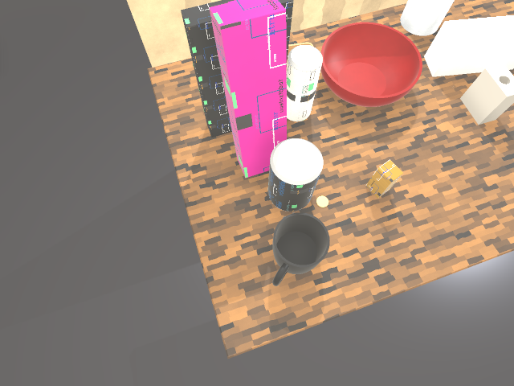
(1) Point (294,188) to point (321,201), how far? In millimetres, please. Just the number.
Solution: 109
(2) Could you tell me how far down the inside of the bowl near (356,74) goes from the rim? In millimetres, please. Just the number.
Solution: 57
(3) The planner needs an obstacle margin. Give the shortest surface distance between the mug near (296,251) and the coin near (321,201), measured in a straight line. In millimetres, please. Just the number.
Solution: 52
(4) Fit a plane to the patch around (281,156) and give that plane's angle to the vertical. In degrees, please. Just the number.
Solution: 90
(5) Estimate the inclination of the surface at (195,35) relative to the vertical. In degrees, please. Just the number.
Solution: 0
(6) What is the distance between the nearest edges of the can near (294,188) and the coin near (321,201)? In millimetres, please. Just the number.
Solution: 10
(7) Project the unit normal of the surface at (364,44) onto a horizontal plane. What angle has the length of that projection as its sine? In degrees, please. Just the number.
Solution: 49
